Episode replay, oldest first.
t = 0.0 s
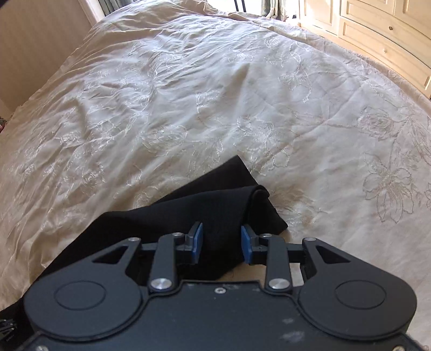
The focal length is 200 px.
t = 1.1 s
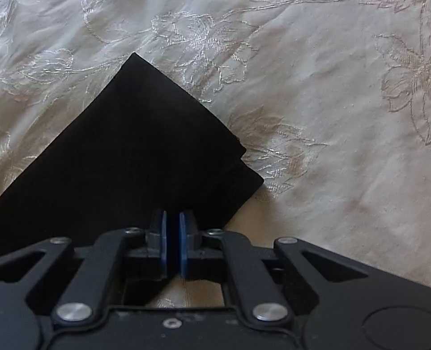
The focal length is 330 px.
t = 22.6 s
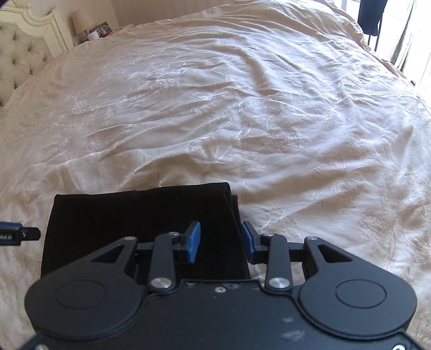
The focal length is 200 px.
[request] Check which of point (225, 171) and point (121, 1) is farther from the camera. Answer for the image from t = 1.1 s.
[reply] point (121, 1)
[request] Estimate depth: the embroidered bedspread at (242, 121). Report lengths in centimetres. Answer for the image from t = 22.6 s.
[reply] ~30.2 cm
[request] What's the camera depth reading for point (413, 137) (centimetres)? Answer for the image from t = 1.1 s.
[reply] ~16.3 cm
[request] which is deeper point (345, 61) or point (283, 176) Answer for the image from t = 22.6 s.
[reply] point (345, 61)
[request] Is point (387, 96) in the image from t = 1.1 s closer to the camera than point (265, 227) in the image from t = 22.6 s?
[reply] yes
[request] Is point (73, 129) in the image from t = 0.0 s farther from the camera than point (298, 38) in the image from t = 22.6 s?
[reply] no
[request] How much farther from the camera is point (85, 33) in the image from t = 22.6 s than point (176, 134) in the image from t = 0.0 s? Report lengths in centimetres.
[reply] 91.0 cm
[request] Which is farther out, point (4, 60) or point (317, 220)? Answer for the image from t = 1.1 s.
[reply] point (4, 60)
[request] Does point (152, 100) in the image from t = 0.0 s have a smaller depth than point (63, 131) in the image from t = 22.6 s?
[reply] yes
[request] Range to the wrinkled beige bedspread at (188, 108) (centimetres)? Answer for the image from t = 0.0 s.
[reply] ~26.9 cm
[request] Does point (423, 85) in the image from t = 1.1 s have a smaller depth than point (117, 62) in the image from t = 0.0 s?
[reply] yes
